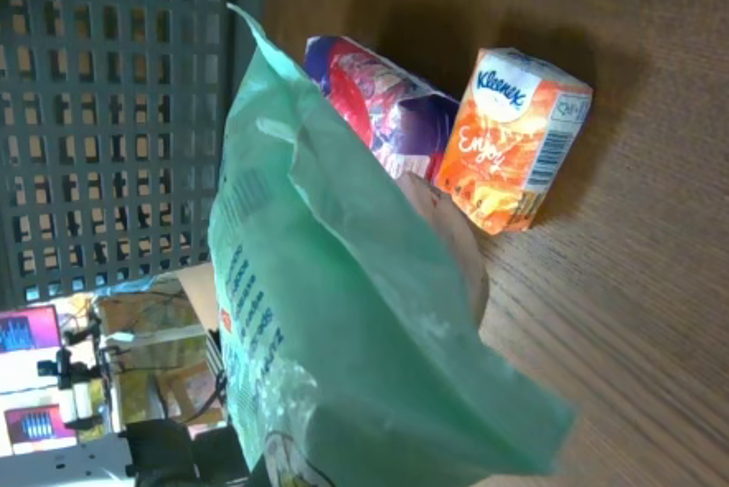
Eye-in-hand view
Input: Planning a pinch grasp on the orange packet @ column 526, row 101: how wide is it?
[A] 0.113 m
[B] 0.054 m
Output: B
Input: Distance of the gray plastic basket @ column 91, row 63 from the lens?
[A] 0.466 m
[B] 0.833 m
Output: A
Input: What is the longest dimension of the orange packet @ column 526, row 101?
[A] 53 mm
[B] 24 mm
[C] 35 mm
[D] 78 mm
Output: D
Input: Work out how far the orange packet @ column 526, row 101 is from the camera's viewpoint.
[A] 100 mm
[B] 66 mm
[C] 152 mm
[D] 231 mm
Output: D
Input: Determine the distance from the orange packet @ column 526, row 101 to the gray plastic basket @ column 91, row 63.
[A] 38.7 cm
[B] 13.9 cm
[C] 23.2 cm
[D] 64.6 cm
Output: A
